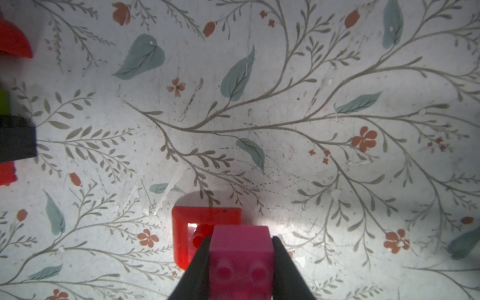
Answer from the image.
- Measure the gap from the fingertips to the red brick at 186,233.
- 37 mm.
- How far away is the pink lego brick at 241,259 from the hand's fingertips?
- 20 mm.
